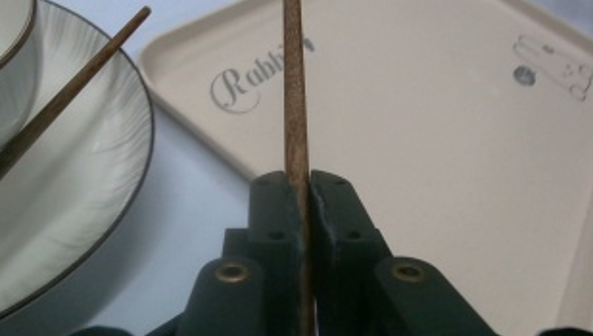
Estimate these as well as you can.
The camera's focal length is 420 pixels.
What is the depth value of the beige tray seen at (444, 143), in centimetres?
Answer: 27.5 centimetres.
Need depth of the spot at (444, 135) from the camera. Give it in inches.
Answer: 11.0 inches.
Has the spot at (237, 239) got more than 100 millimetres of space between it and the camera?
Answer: No.
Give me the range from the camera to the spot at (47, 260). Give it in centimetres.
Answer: 14.2 centimetres.
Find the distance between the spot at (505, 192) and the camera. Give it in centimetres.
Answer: 26.5 centimetres.
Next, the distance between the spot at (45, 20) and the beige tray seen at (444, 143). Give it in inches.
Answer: 9.4 inches.
